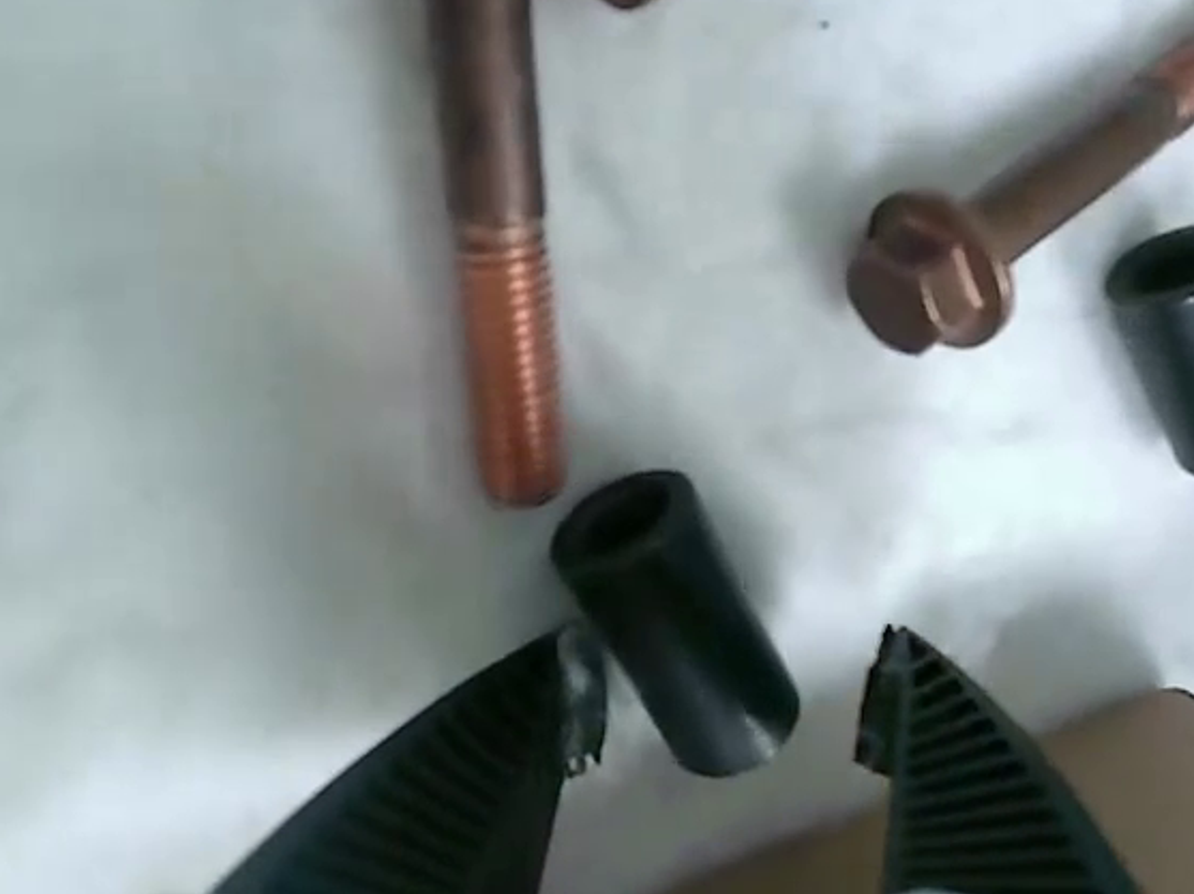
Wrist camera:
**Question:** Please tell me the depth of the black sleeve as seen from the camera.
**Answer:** ~11.1 centimeters

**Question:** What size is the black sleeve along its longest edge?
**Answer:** ~4.0 centimeters

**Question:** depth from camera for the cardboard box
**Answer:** ~14.6 centimeters

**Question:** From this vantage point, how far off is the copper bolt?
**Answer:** ~9.7 centimeters

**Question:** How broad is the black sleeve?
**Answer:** ~1.7 centimeters

